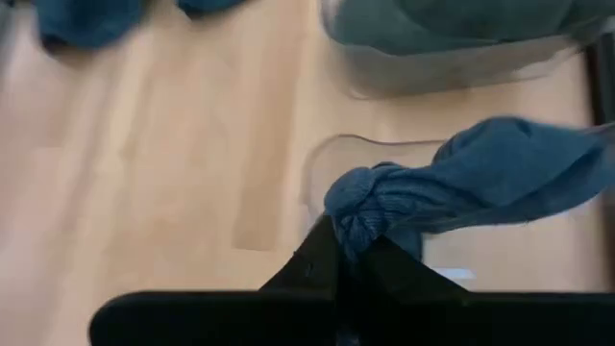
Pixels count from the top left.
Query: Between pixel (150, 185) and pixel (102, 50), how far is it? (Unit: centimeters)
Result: 21.9
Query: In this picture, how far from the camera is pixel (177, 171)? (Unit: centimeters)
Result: 35.5
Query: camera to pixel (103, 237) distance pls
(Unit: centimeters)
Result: 34.5
